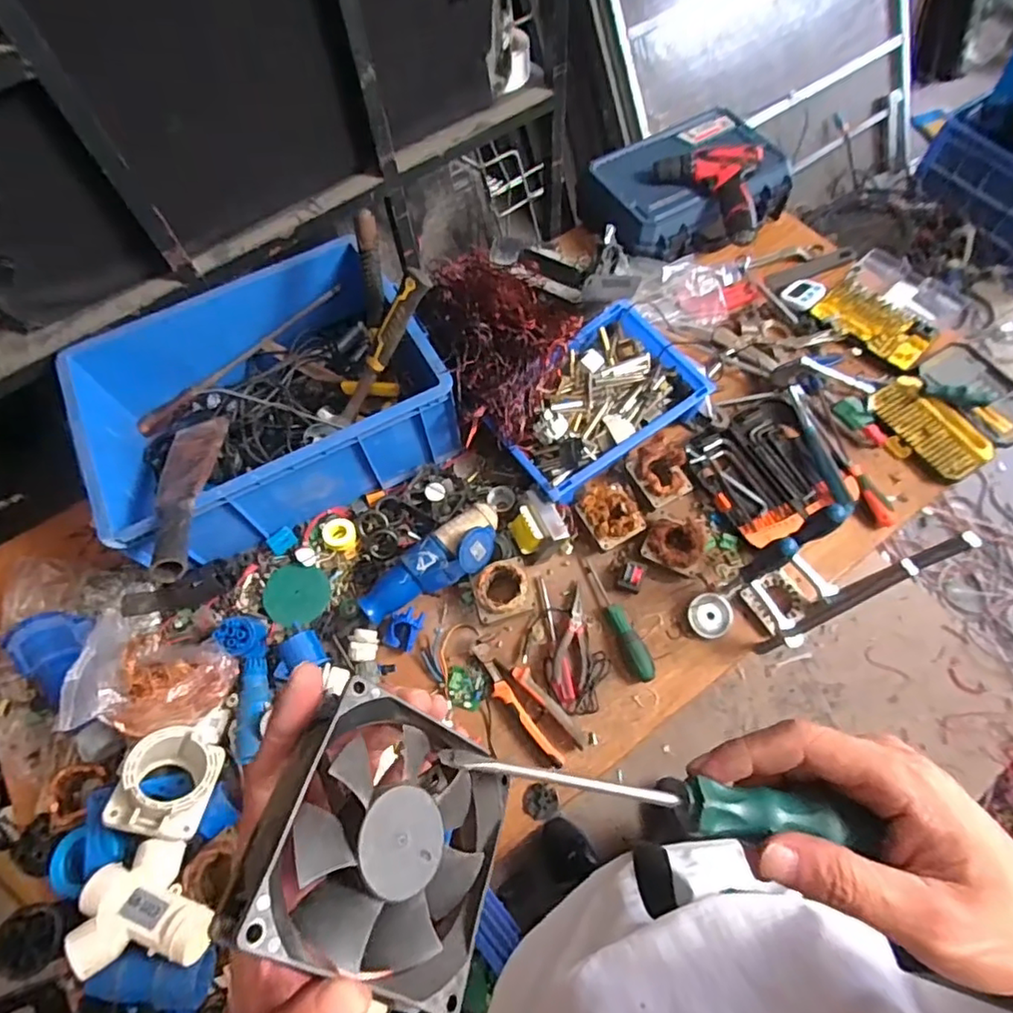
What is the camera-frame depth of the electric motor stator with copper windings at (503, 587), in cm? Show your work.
Edges: (473, 598), (532, 582)
Physical span parallel to the image plane ≈ 8.6 cm
Apparent span = √((532 - 473)² + (598 - 582)²) = 61 px
Focal length ≈ 580 px
Depth = focal length × physical span / apparent span = 580 × 8.6 / 61 = 81.8 cm
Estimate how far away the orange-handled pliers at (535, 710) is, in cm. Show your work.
Edges: (478, 643), (571, 750)
Physical span parallel to the image plane ≈ 19.0 cm
Apparent span = √((571 - 478)² + (750 - 643)²) = 142 px
Depth = focal length × physical span / apparent span = 580 × 19.0 / 142 = 77.6 cm
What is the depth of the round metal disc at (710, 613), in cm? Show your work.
Edges: (710, 591), (710, 640)
Physical span parallel to the image plane ≈ 6.9 cm
Apparent span = 640 - 591 = 49 px
Depth = focal length × physical span / apparent span = 580 × 6.9 / 49 = 81.7 cm
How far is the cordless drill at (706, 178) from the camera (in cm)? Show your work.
Edges: (653, 163), (761, 162)
Physical span parallel to the image plane ≈ 19.0 cm
Apparent span = √((761 - 653)² + (163 - 162)²) = 108 px
Depth = focal length × physical span / apparent span = 580 × 19.0 / 108 = 102.0 cm
